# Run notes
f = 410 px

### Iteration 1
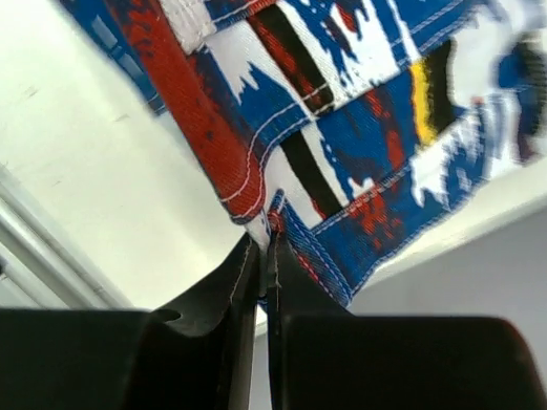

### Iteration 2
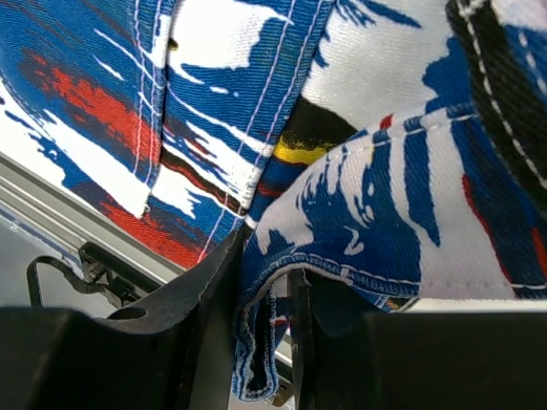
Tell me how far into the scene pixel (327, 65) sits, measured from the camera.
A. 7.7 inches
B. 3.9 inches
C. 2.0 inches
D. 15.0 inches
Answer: B.
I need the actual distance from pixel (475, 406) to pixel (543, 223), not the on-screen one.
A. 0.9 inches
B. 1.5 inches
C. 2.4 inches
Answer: C.
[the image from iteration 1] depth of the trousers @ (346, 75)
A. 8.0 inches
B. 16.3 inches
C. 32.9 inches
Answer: A.
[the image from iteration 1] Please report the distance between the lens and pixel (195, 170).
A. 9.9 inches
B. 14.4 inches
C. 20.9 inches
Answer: A.
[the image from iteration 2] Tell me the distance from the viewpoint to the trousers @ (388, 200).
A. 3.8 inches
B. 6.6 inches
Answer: A.
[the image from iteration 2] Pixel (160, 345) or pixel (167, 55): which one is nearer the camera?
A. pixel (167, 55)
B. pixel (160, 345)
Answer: B.
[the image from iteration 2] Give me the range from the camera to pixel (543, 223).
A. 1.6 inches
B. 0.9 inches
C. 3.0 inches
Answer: C.
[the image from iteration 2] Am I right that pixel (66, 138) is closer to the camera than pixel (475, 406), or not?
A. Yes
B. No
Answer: B.
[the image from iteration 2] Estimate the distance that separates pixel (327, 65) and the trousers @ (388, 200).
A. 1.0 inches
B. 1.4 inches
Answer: B.
